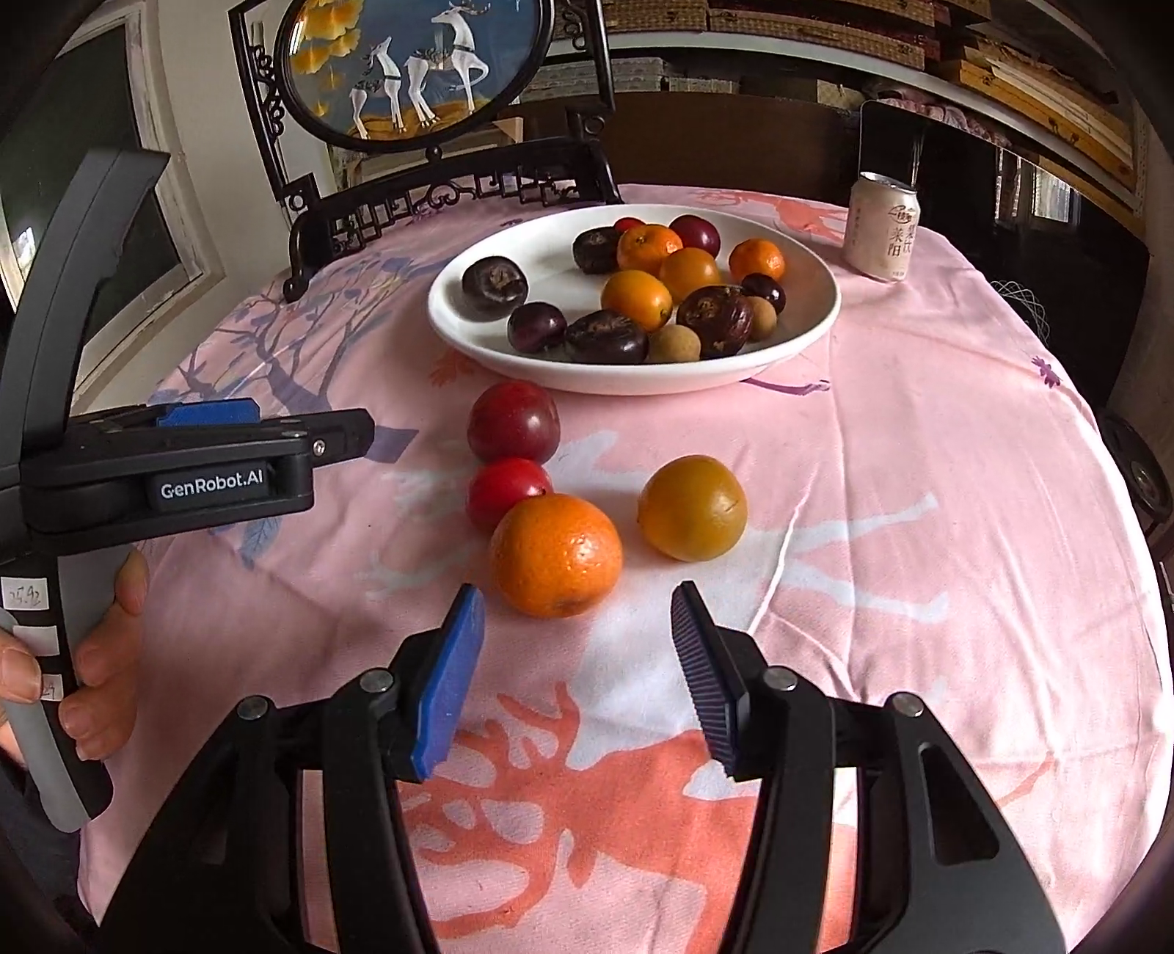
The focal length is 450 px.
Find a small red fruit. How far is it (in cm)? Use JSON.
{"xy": [503, 481], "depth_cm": 15.9}
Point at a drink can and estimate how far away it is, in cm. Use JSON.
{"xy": [882, 210], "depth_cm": 25.6}
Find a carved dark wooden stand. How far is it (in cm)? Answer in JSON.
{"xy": [332, 227], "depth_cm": 42.1}
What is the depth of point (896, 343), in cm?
23.0
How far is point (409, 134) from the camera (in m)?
0.357
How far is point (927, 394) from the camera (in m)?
0.199
